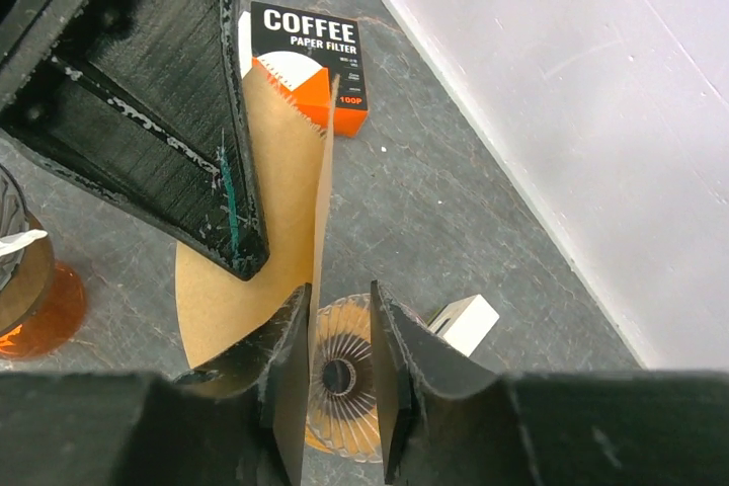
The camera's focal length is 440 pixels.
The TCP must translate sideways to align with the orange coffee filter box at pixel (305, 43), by 4.5 centimeters to the left.
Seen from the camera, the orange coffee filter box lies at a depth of 49.6 centimeters.
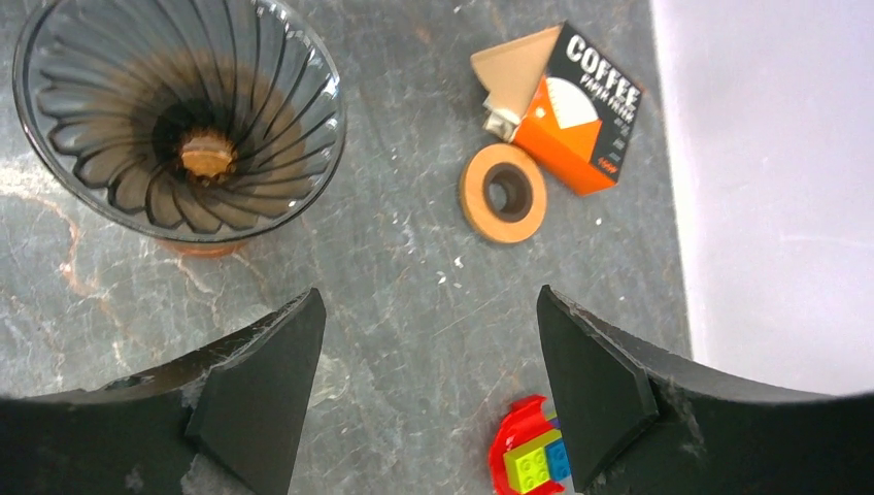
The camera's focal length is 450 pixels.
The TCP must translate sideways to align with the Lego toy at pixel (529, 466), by 8.6 centimeters to the right.
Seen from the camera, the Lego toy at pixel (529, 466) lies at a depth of 39.7 centimeters.
